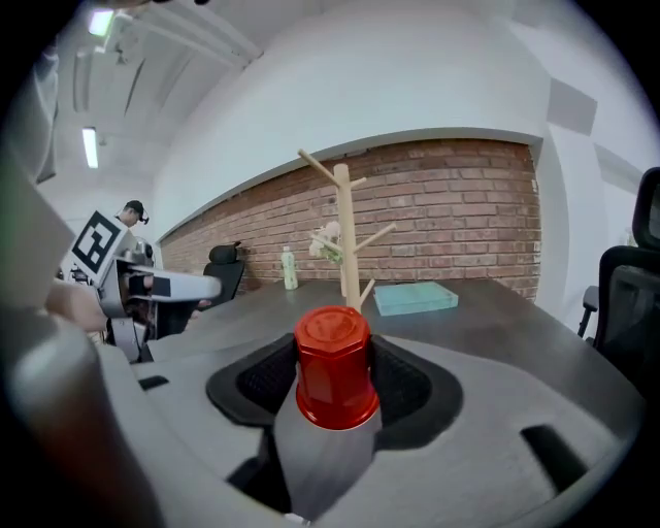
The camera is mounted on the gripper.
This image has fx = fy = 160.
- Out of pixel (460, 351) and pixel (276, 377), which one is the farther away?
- Pixel (460, 351).
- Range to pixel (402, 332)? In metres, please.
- 0.339 m.
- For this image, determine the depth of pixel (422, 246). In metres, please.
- 0.676 m.
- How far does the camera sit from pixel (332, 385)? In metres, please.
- 0.087 m.
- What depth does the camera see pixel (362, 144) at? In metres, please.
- 0.629 m.
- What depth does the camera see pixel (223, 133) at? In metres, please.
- 0.959 m.
